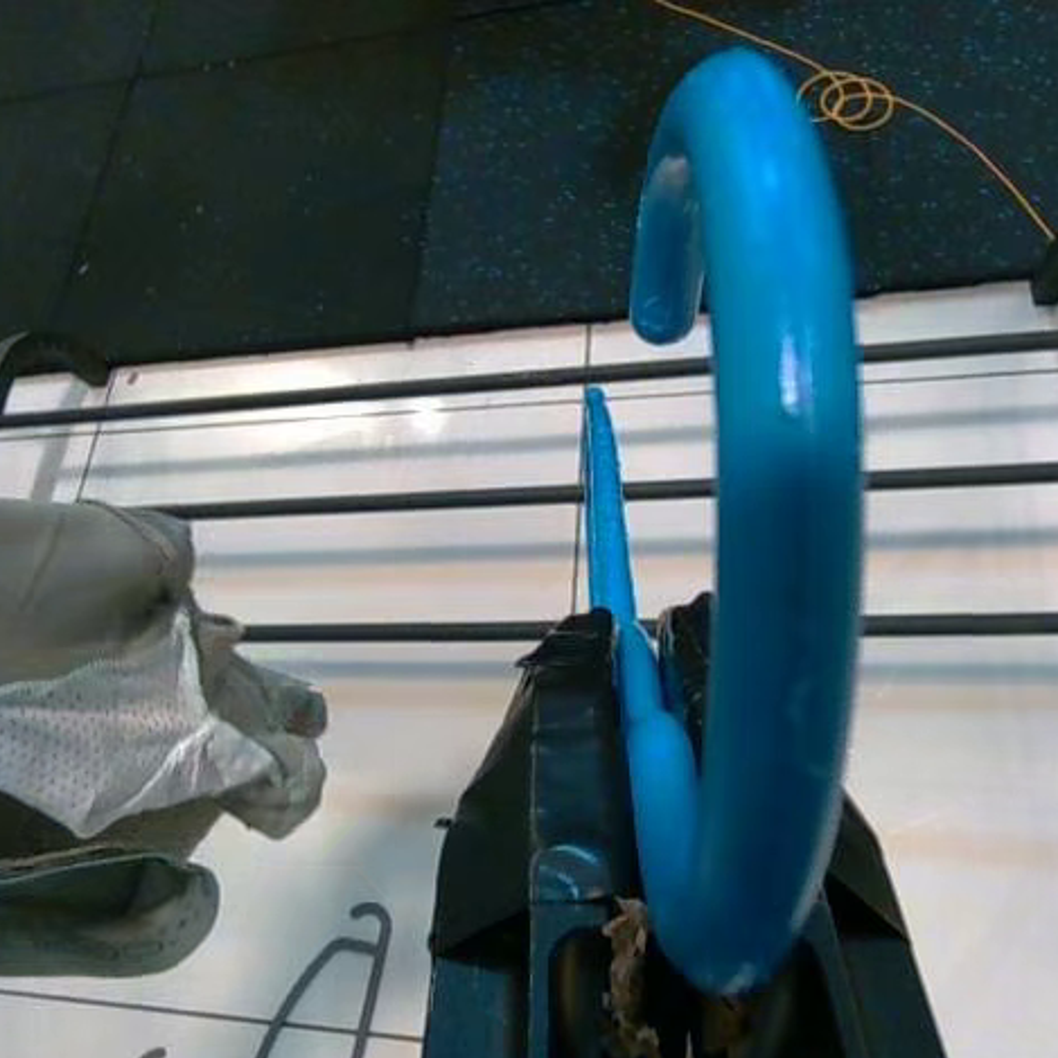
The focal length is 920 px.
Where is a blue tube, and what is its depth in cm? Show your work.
Location: (736, 204)
Edge pixels: (724, 55), (724, 993)
Apparent size = 993 - 55 = 938 px
True size ≈ 6.0 cm
Depth = focal length * true size / apparent size = 920 * 6.0 / 938 = 5.9 cm
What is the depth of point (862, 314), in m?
0.81
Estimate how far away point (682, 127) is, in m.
0.06
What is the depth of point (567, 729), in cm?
7.3
